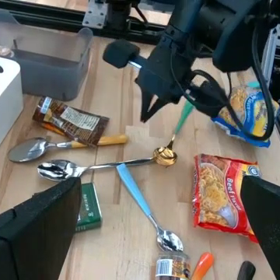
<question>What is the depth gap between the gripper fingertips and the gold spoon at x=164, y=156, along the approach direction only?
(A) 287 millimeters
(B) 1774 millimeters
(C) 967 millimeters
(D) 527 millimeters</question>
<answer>(A) 287 millimeters</answer>
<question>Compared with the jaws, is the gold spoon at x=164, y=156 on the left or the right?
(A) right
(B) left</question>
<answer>(A) right</answer>
